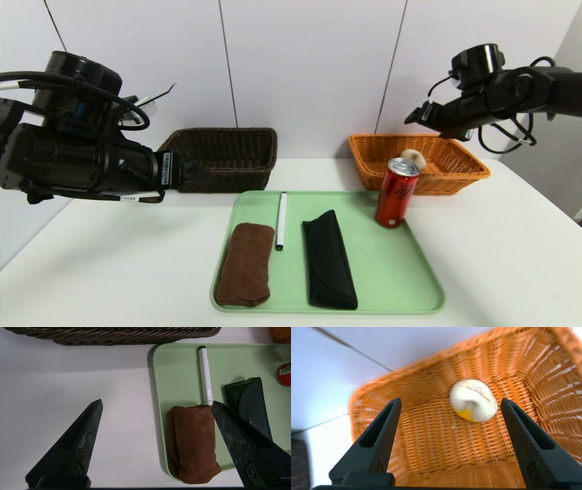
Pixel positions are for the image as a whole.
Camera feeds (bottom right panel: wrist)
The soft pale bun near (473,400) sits 19.1 cm from the camera.
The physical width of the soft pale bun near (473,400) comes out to 5.7 cm.
